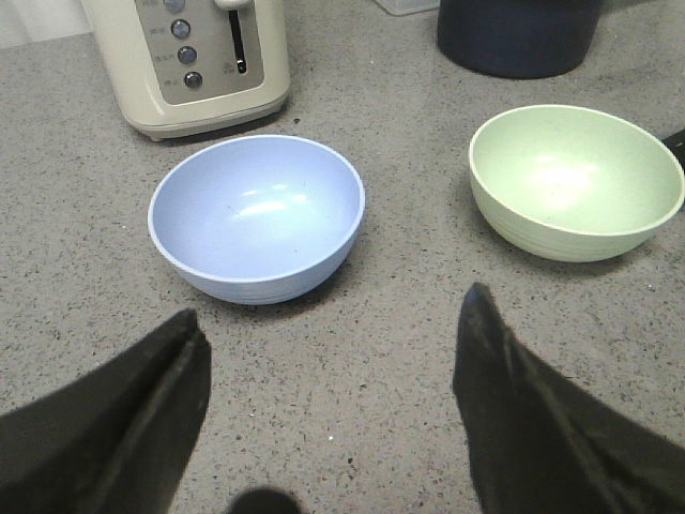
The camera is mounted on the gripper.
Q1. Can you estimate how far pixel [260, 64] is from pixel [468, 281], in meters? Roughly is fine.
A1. The distance of pixel [468, 281] from pixel [260, 64] is about 0.24 meters.

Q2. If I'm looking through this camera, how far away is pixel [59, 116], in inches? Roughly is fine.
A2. Pixel [59, 116] is at a depth of 20 inches.

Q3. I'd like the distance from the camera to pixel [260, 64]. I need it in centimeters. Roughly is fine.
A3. Measured from the camera, pixel [260, 64] is 44 centimeters away.

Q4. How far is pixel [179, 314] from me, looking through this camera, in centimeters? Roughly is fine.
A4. Seen from the camera, pixel [179, 314] lies at a depth of 10 centimeters.

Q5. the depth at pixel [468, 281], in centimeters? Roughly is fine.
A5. Pixel [468, 281] sits 36 centimeters from the camera.

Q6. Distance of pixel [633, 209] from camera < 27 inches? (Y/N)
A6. Y

